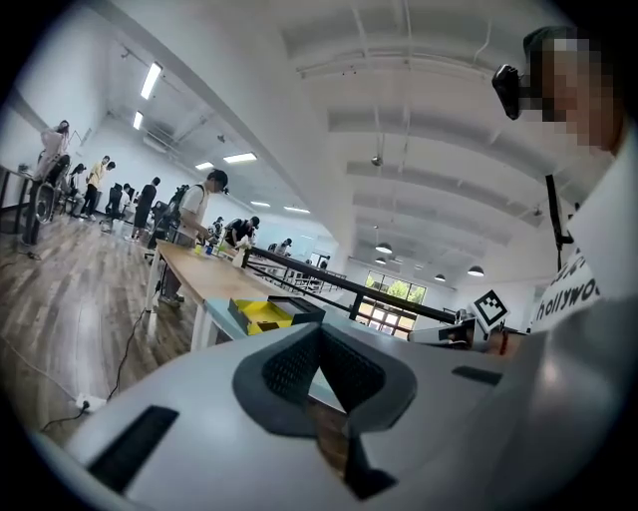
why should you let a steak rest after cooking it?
resting lets the juices settle back into the meat so fewer run out when you cut it.
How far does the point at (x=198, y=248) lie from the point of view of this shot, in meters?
about 1.27m
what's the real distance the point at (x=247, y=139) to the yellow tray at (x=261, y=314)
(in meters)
about 1.81m
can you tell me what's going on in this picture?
it's a wide fisheye view from a gripper in a big white room with a wood-look floor, where several people are standing around and working at tables.
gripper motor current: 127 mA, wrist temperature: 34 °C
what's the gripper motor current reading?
the gripper motor current is 127 mA.
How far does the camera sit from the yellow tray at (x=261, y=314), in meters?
about 0.62m
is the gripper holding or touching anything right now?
no, nothing
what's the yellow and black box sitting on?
the yellow and black box is on a table.
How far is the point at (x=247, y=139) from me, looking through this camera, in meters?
about 1.36m
